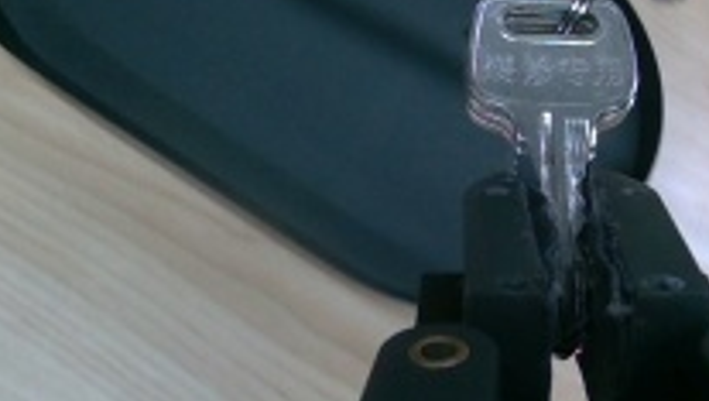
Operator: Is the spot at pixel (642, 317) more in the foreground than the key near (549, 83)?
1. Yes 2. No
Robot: 1
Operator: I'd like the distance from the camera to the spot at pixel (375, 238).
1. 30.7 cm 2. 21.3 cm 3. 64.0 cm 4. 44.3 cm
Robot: 1
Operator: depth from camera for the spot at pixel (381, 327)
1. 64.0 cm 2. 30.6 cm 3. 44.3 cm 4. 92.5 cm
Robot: 2
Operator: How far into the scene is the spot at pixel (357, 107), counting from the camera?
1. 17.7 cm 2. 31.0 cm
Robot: 2
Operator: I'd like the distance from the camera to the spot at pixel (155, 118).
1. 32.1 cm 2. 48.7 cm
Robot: 1
